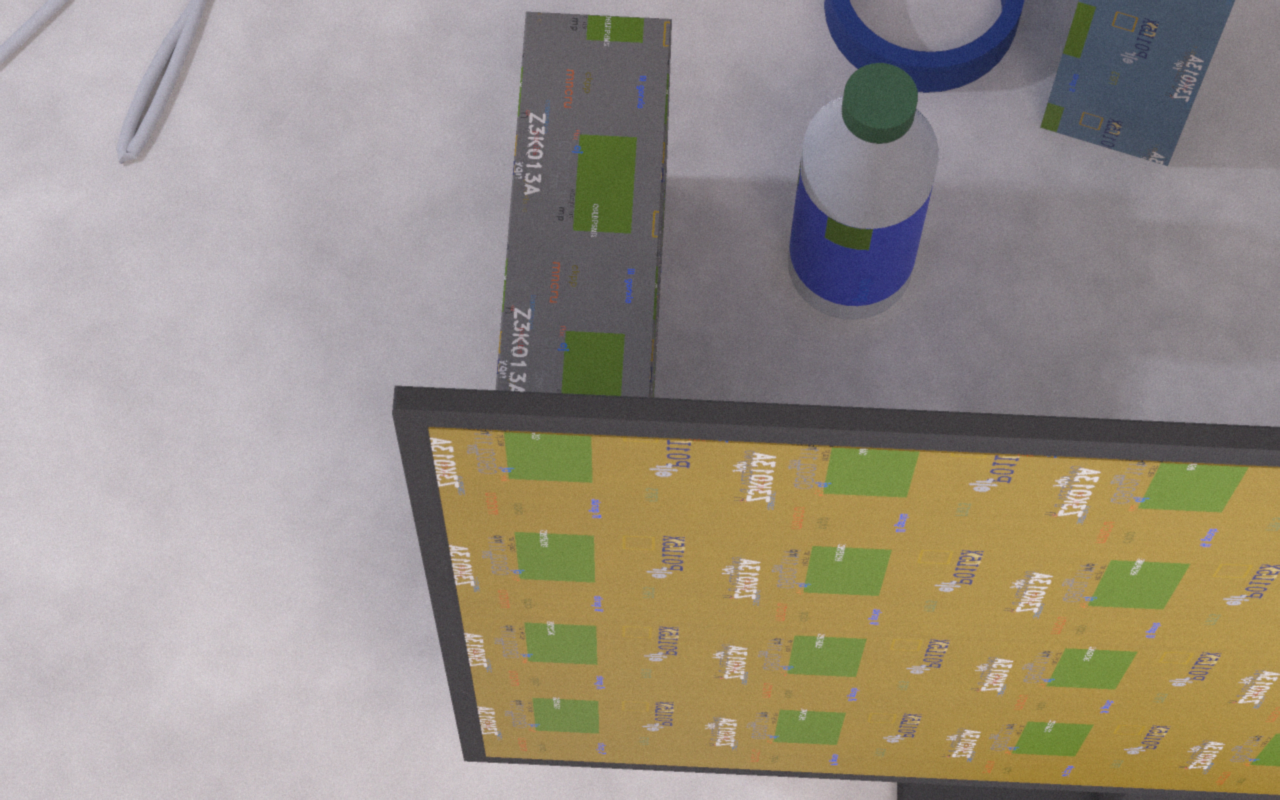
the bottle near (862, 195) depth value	44.0 inches
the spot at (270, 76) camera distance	50.0 inches
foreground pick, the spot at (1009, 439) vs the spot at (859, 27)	the spot at (1009, 439)
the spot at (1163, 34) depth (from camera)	45.6 inches
